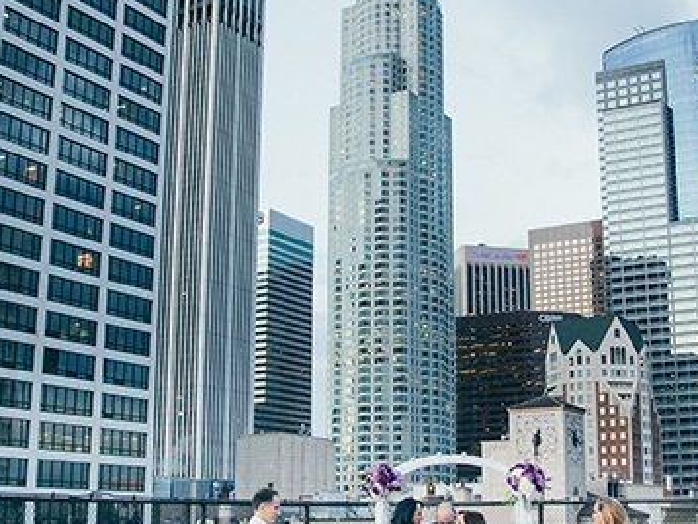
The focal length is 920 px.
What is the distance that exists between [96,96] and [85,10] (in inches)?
277

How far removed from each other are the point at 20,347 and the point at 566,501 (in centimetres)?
6483

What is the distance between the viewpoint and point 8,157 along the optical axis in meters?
72.6

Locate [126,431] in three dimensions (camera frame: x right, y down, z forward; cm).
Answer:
(-1864, 1433, 7865)

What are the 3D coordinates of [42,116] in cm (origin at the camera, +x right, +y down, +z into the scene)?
(-2403, -1138, 7504)

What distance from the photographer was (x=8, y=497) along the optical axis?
9323mm

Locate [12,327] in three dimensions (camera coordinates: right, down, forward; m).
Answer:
(-25.46, 5.08, 72.00)

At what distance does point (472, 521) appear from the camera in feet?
30.2

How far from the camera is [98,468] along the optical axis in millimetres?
75963

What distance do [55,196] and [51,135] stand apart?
4.81 metres

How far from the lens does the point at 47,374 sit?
73536 mm

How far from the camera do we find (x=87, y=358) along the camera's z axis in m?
76.4

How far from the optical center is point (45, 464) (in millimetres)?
72581

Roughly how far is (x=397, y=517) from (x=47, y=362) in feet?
225

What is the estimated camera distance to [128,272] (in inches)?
3163

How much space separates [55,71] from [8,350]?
22.5 meters

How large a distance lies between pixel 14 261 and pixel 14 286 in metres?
1.94

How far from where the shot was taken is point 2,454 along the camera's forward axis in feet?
230
